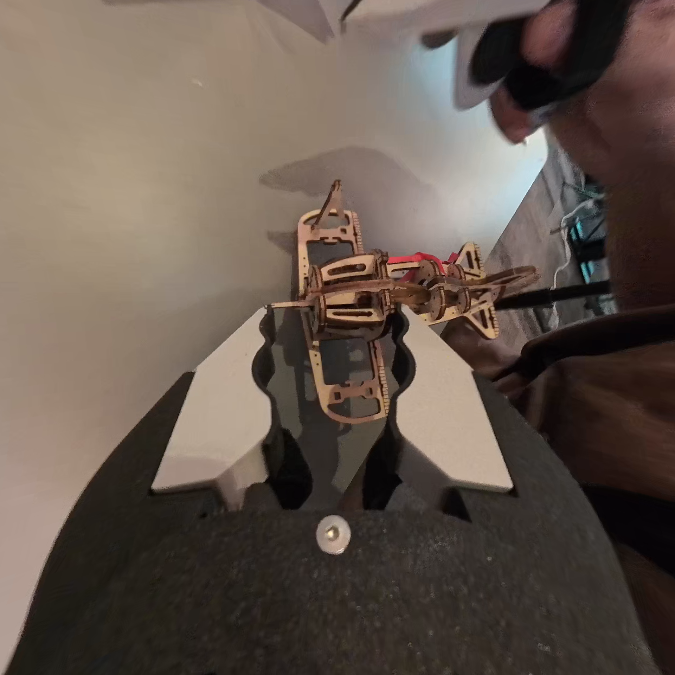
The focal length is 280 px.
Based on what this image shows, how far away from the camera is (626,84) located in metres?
0.135

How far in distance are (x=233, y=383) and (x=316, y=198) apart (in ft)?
0.493

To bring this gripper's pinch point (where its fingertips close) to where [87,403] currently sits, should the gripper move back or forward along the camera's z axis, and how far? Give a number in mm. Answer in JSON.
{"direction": "back", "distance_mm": 34}

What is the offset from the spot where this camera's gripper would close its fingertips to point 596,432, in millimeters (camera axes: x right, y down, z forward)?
(184, 82, 49)

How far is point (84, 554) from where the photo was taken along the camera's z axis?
50mm

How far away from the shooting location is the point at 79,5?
0.124m

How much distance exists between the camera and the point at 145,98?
13.6cm

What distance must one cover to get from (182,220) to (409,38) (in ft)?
0.921

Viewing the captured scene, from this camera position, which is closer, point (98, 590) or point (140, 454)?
point (98, 590)

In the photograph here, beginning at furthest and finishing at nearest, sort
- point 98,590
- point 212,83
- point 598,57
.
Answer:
1. point 212,83
2. point 598,57
3. point 98,590

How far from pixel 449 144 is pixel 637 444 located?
0.294 metres

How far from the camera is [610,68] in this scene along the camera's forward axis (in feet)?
0.427

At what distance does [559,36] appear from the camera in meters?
0.104

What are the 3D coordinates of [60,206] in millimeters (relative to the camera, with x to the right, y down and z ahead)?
(-114, -54, 117)

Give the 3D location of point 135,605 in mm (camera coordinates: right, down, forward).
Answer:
(-30, 40, 42)

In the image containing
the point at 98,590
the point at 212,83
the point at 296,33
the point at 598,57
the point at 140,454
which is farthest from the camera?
the point at 296,33

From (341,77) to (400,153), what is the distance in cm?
7.0

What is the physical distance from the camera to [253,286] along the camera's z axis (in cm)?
16.2

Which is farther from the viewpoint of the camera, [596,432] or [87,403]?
[596,432]

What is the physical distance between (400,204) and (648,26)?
144 mm

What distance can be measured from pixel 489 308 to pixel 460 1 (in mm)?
127

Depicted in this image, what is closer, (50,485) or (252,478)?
(252,478)

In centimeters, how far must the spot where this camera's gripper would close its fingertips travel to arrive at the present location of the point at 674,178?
22.2

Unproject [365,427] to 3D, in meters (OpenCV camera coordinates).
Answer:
(0.020, 0.065, 0.204)

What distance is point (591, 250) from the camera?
249.8cm

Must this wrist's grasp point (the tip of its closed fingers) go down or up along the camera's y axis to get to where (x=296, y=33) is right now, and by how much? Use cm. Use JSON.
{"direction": "up", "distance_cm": 18.7}

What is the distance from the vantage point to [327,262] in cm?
13.5
